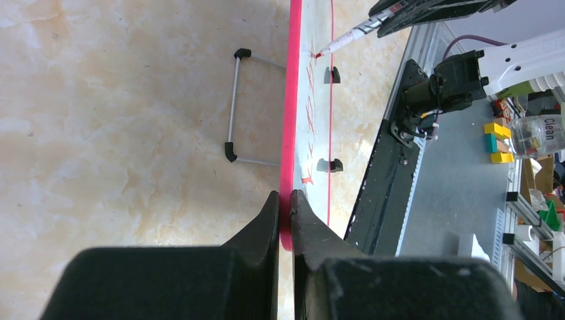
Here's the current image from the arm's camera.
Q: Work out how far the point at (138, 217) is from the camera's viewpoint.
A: The point at (138, 217) sits about 30.0 centimetres away.
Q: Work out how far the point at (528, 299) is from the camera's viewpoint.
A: The point at (528, 299) sits about 78.1 centimetres away.
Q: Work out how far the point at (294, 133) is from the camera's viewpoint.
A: The point at (294, 133) sits about 15.0 centimetres away.
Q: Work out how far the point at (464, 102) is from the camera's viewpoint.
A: The point at (464, 102) sits about 47.9 centimetres away.
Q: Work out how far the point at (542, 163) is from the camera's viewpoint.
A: The point at (542, 163) sits about 95.9 centimetres away.
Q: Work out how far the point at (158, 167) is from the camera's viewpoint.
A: The point at (158, 167) sits about 31.8 centimetres away.
